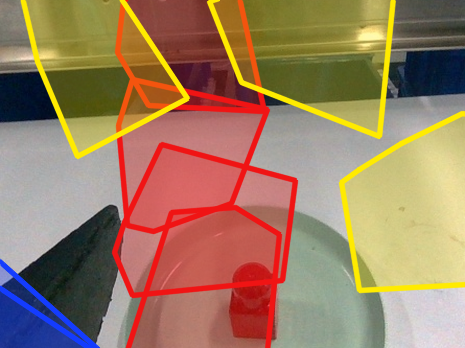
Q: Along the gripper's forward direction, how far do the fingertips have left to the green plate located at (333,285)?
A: Roughly 5.6 inches ahead of the tips.
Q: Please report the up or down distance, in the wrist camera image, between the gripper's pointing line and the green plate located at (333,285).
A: Move 7.8 inches down.
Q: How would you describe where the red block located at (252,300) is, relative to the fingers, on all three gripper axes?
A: Head 0.5 inches left, 6.4 inches down and 4.0 inches forward.
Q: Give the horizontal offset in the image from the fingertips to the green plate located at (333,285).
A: 2.0 inches right, more or less.
